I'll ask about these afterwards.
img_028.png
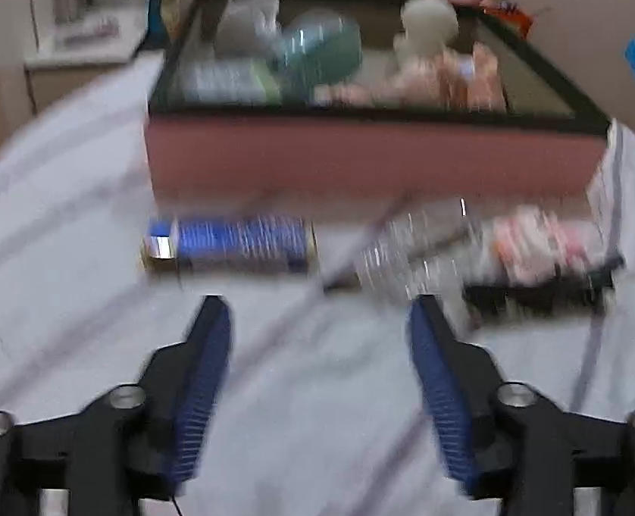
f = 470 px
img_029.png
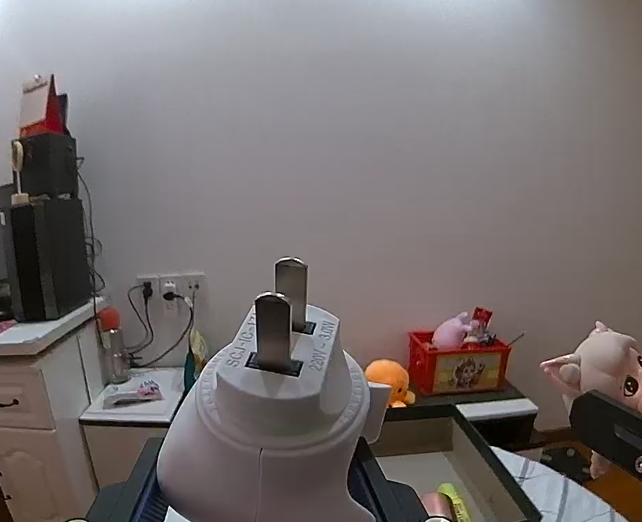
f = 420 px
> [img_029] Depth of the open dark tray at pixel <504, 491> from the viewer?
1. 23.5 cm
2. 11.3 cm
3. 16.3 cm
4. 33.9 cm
4
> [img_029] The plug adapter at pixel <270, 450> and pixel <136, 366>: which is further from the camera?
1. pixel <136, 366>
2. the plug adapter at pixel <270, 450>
1
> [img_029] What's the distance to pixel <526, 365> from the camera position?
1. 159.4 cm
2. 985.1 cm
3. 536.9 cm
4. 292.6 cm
1
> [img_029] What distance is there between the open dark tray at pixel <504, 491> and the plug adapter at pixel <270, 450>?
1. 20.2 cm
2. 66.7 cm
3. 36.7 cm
3
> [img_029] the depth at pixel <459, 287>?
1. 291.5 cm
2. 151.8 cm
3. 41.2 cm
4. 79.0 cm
2
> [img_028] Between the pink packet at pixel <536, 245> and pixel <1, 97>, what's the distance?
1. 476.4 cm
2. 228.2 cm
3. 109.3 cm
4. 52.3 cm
3
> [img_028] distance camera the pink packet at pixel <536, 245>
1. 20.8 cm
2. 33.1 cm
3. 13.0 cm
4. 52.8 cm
1
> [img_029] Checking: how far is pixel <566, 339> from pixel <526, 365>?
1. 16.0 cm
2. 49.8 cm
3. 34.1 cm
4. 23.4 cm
4
